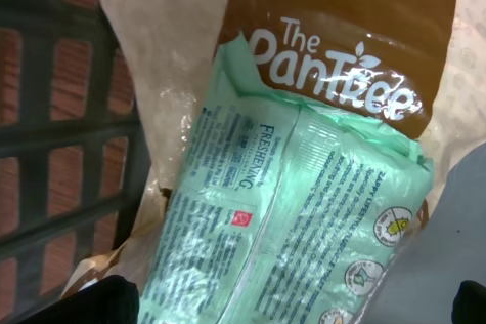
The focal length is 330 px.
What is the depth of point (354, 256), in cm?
10.2
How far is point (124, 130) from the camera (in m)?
0.135
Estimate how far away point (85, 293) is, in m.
0.079
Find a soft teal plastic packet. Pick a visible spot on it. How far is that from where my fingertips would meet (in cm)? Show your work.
Where the fingertips would meet: pixel (288, 295), depth ≈ 9.5 cm
Soft teal plastic packet: pixel (296, 203), depth ≈ 9.8 cm
Forward = object depth - fingertip depth = 9.8 - 9.5 = 0.3 cm
Right of the fingertips ≈ 0.2 cm
Down from the fingertips ≈ -2.6 cm
Total distance = √(forward² + right² + down²) = √(0.3² + 0.2² + (-2.6)²) = 2.6 cm
